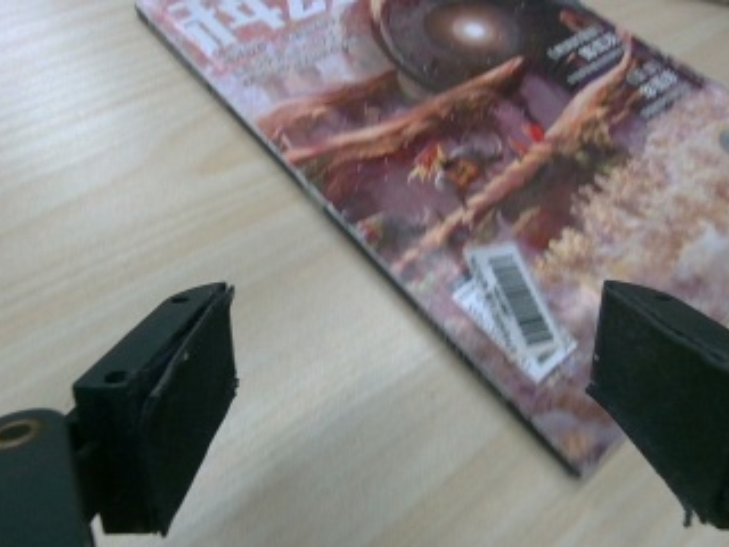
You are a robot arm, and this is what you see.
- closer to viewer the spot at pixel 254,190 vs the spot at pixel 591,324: spot at pixel 591,324
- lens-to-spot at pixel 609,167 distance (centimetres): 19.1
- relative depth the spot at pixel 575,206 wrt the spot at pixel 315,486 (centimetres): 5.1
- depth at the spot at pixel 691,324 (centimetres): 7.4
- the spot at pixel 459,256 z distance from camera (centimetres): 16.5
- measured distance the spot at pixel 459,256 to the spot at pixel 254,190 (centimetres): 7.7
